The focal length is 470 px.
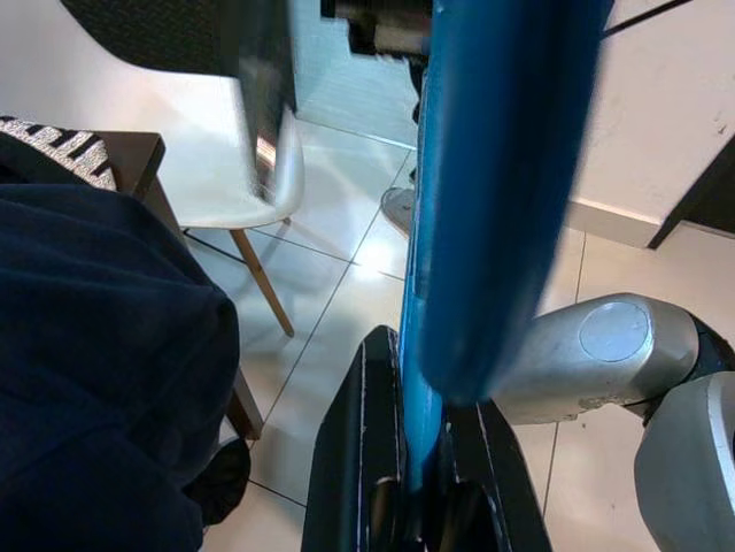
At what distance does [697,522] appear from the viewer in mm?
232

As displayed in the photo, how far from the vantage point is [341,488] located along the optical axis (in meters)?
0.06

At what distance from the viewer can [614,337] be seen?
1.033 feet

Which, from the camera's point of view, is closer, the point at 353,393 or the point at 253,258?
the point at 353,393

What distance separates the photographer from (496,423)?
0.08 m

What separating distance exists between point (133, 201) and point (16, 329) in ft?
0.48

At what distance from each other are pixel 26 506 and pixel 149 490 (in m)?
0.05

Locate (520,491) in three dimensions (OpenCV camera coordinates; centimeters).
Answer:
(2.1, 3.1, 6.7)

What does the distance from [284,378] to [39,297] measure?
2.751 feet

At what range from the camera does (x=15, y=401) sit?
0.611 feet

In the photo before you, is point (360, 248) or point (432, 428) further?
point (360, 248)

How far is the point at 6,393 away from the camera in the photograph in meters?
0.18

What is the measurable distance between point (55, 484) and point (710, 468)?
294 mm

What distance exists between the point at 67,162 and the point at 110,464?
0.23 m

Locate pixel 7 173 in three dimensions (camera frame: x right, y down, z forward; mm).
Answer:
(-231, -64, 295)

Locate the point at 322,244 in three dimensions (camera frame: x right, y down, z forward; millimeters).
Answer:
(-133, -80, 1240)

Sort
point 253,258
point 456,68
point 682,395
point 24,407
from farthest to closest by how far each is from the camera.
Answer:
point 253,258 > point 682,395 > point 24,407 > point 456,68

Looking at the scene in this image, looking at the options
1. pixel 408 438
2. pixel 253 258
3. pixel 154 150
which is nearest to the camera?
pixel 408 438

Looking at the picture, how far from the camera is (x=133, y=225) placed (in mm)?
316

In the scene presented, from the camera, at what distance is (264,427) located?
3.153 feet

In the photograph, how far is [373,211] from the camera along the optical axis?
1299 millimetres

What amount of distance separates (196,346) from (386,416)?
0.801 feet

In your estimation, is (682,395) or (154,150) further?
(154,150)
